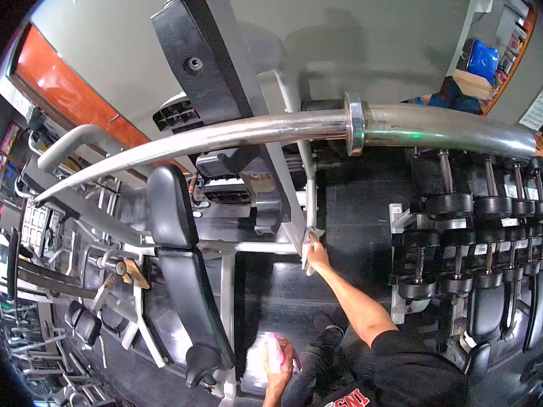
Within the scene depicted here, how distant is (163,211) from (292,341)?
1.144 meters

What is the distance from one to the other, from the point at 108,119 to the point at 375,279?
6.357ft

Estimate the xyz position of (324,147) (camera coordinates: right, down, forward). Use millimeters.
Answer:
(325, -346, 1223)

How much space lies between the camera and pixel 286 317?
1210mm

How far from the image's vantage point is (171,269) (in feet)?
2.983

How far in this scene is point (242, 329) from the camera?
4.091ft

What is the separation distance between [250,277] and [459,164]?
4.358ft

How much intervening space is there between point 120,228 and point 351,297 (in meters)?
2.267

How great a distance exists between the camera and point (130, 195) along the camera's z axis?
2.000 m

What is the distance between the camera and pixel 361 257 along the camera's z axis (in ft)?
3.912

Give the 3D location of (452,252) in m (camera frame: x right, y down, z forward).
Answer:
(0.783, 0.214, 0.634)

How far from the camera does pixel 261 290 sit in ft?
4.337

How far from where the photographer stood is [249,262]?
138.0 centimetres

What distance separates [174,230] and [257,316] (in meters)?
0.841

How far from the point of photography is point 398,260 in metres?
0.716

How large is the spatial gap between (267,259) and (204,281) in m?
0.546

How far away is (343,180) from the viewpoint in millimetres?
1407

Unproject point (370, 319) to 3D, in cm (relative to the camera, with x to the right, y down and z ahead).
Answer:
(21.0, 25.3, 36.4)
